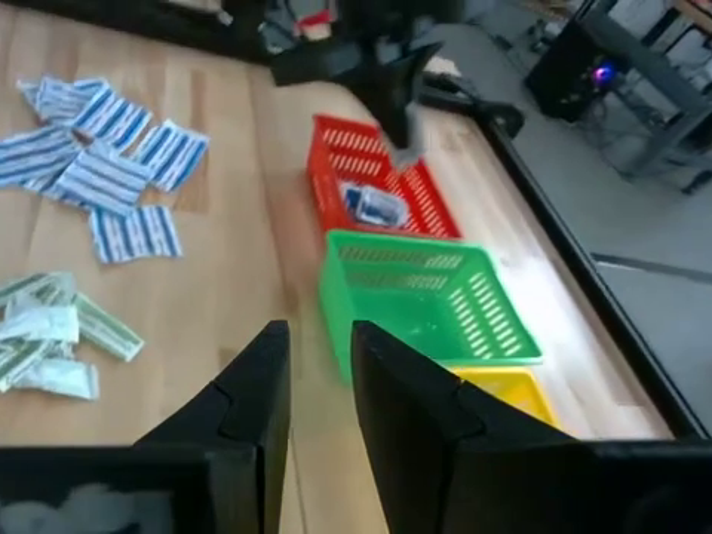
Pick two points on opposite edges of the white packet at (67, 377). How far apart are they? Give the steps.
Physical span ~ 4.0 cm
Edges: (26, 371), (98, 382)
Span in the image = sqrt((98 - 26)**2 + (382 - 371)**2) = 73 px
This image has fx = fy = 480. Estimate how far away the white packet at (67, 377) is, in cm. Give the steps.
Distance from the camera = focal length * physical span / span in the image = 480 * 4.0 / 73 = 26.3 cm
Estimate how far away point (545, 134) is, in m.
2.989
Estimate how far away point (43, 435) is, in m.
0.261
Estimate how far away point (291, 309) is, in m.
0.376
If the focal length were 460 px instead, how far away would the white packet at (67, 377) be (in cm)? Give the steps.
Distance from the camera = focal length * physical span / span in the image = 460 * 4.0 / 73 = 25.2 cm
